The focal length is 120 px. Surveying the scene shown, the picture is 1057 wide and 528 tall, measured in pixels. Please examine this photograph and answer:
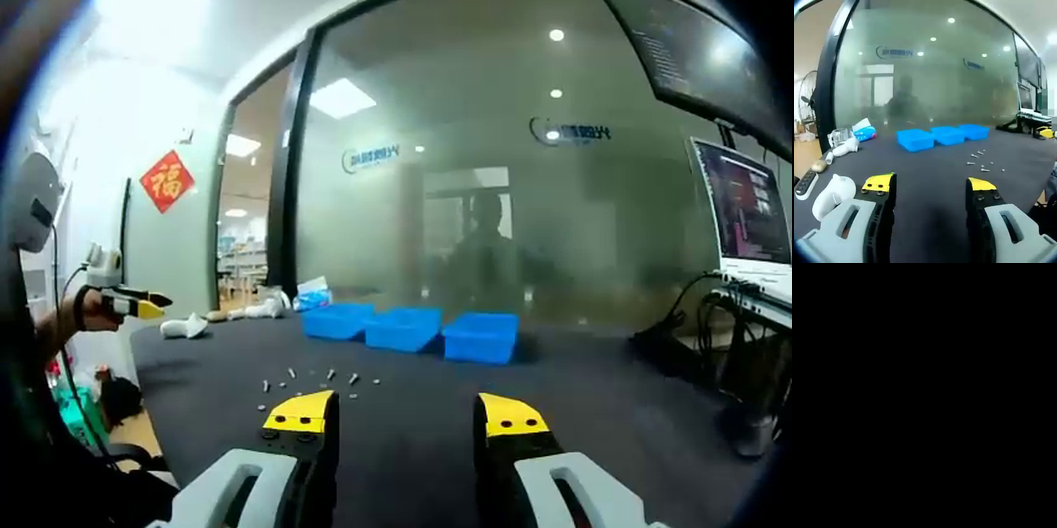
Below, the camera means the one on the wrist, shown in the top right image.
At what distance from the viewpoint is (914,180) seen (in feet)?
0.959

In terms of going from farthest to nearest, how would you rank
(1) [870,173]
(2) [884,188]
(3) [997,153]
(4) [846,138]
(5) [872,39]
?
(5) [872,39], (4) [846,138], (3) [997,153], (1) [870,173], (2) [884,188]

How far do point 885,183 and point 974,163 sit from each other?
0.335 meters

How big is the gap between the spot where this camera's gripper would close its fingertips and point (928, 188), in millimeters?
157

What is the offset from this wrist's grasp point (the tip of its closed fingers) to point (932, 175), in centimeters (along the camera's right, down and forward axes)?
(1.5, 7.5, 18.7)

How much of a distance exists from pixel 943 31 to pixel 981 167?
3.125ft

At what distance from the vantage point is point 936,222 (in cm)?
15.5

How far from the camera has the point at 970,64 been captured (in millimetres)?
775

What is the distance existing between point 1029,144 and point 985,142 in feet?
0.836

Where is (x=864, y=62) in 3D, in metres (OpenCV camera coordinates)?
(-0.389, -0.427, 0.565)

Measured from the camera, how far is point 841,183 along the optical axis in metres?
0.180

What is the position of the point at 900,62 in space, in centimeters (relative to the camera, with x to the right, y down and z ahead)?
(-16.4, -43.7, 63.2)

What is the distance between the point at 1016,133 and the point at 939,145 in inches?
23.18

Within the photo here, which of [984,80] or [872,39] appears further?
[984,80]

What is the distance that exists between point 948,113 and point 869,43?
2.483 feet

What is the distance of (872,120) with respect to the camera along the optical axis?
661 mm

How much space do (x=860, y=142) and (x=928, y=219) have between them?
0.607 meters

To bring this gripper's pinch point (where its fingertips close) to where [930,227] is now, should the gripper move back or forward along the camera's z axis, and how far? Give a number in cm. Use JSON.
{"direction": "forward", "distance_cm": 2.0}

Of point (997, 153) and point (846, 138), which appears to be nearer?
point (997, 153)

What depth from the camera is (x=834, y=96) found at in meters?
0.550

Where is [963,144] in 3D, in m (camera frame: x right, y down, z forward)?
(0.183, 0.065, 0.537)

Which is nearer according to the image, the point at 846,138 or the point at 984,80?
the point at 846,138

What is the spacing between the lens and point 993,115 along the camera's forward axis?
94.3 cm

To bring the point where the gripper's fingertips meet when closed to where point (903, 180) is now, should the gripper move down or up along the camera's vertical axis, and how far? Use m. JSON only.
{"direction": "down", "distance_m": 0.083}

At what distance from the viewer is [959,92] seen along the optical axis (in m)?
0.794

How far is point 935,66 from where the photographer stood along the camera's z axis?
0.705m

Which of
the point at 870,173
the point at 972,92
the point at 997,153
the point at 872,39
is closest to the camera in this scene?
the point at 870,173
